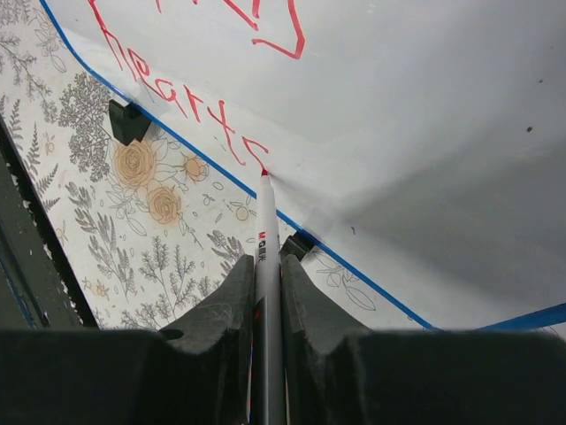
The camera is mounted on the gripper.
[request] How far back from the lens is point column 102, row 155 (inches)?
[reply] 11.6in.
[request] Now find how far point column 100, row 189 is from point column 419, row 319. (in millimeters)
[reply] 249mm.
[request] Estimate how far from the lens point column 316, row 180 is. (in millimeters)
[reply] 163mm.
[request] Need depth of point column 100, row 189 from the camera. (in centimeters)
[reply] 29.8cm.
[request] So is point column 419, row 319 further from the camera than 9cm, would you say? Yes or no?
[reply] Yes.
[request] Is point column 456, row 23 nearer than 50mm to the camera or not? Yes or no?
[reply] No.
